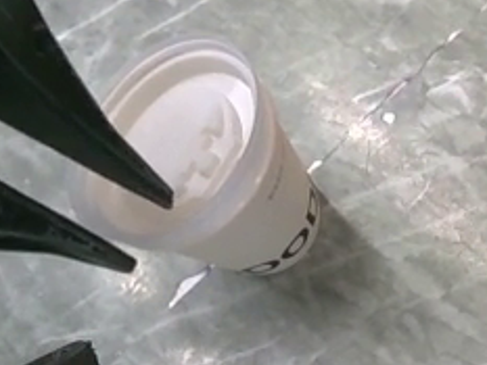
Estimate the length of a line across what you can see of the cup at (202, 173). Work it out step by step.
Actual size ≈ 8.5 cm
Edge pixels: (184, 253), (232, 49)
Size in pixels = √((232 - 184)² + (253 - 49)²) = 210 px
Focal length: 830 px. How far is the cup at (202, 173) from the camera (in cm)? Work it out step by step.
Depth = focal length × actual size / size in pixels = 830 × 8.5 / 210 = 33.6 cm
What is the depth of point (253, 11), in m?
0.470
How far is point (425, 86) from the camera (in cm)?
43.4
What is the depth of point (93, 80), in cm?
48.6
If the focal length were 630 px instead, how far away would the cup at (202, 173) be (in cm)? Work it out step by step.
Depth = focal length × actual size / size in pixels = 630 × 8.5 / 210 = 25.5 cm
